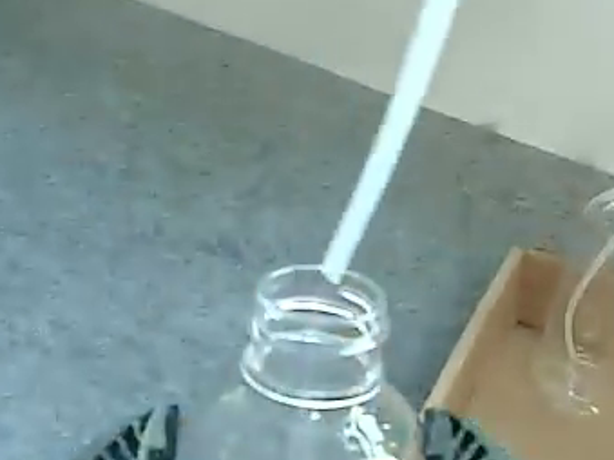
Query: hey which is further back, the spot at pixel x=379, y=8 or the spot at pixel x=133, y=361
[a] the spot at pixel x=379, y=8
[b] the spot at pixel x=133, y=361
Result: [a]
Query: How far would I have to move to get from the cardboard box near x=544, y=435 to the spot at pixel x=118, y=78 in a straight line?
[a] 38 cm
[b] 9 cm
[c] 19 cm
[d] 5 cm
Result: [a]
Query: Any idea how far the spot at pixel x=22, y=107 is from the spot at pixel x=69, y=216?
[a] 6 cm
[b] 13 cm
Result: [b]
Query: in the picture how much farther away the spot at pixel x=69, y=216 is than the cardboard box near x=544, y=435
[a] 19 cm
[b] 11 cm
Result: [b]
Query: Is the spot at pixel x=151, y=339 farther from the camera than the spot at pixel x=118, y=78?
[a] Yes
[b] No
Result: [b]
Query: is the spot at pixel x=502, y=31 closer than 100 cm to the camera
[a] Yes
[b] No
Result: [a]
Query: Looking at this photo, what's the depth of the spot at pixel x=22, y=107?
[a] 81 cm
[b] 53 cm
[c] 189 cm
[d] 124 cm
Result: [b]
Query: Compute the norm of the vector from the spot at pixel x=151, y=339 to the spot at pixel x=502, y=31.
[a] 46 cm
[b] 28 cm
[c] 74 cm
Result: [b]
